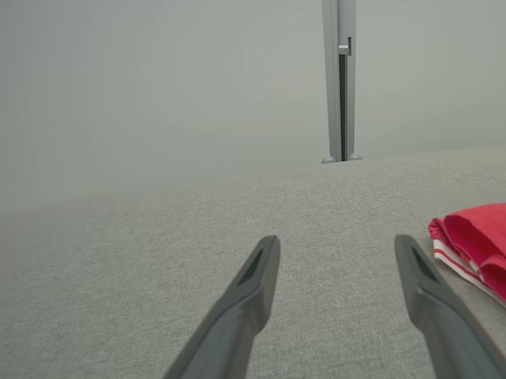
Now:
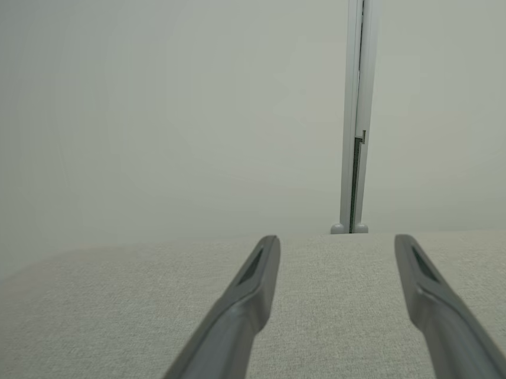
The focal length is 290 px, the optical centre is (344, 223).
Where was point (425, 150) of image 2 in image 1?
[424, 56]
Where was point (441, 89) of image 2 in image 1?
out of view
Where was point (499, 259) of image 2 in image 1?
out of view
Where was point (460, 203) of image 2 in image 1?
[465, 119]
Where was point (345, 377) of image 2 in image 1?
[352, 332]
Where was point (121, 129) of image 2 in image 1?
[53, 64]
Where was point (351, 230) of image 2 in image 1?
[343, 157]
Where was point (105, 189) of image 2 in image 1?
[54, 141]
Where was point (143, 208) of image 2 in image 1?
[104, 158]
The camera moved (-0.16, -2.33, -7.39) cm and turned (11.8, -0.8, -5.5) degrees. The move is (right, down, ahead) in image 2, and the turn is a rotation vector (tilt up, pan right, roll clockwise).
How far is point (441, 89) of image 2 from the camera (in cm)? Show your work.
Same point in image 1: out of view, so can't triangulate
Depth by eye ~ 72.8 cm
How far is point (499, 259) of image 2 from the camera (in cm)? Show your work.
Same point in image 1: out of view, so can't triangulate
Depth by eye ~ 42.4 cm
